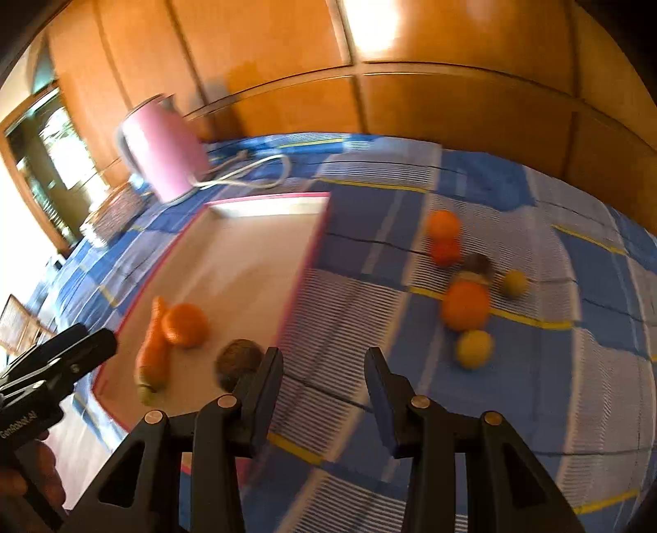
Prompt: distance from camera to the spot at pixel 119,269?
1: 20.8 centimetres
2: 35.3 centimetres
Response: 2: 35.3 centimetres

Prompt: Can you tell how far the spot at pixel 269,120 is from the camera?
1: 134.3 centimetres
2: 44.8 centimetres
3: 77.6 centimetres
Response: 2: 44.8 centimetres

Prompt: Which is further into the scene, the spot at pixel 495,151 or the spot at pixel 265,310?
1: the spot at pixel 495,151
2: the spot at pixel 265,310
Response: 1: the spot at pixel 495,151

